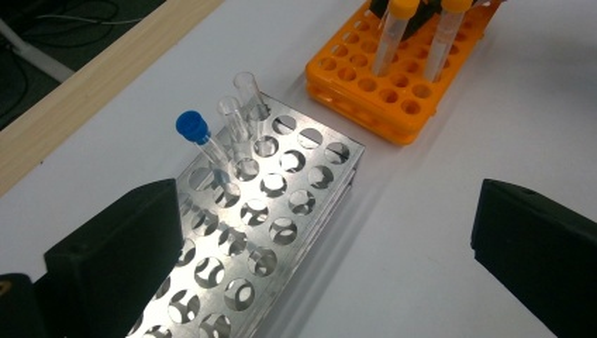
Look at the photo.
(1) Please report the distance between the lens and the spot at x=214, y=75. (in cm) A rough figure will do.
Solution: 36 centimetres.
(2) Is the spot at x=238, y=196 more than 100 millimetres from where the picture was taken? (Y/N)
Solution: Y.
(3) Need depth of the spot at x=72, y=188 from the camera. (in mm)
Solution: 295 millimetres.
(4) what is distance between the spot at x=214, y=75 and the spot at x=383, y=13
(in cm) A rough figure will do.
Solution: 20 centimetres.
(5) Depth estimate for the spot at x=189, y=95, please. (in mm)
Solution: 344 millimetres.
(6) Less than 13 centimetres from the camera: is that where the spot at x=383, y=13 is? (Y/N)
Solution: N.
